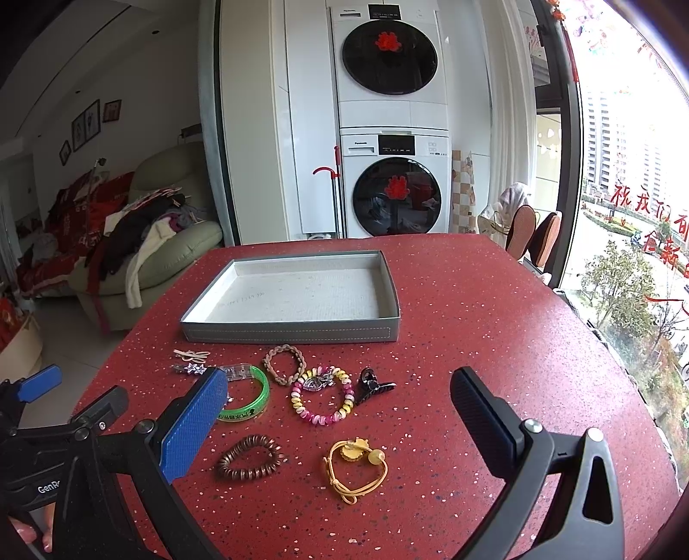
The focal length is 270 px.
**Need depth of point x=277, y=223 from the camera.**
1205 mm.

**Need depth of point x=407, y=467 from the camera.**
177 mm.

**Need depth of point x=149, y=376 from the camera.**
275 mm.

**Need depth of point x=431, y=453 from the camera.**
185 mm.

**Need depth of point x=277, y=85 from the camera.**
911 mm.

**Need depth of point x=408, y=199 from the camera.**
1347 mm.

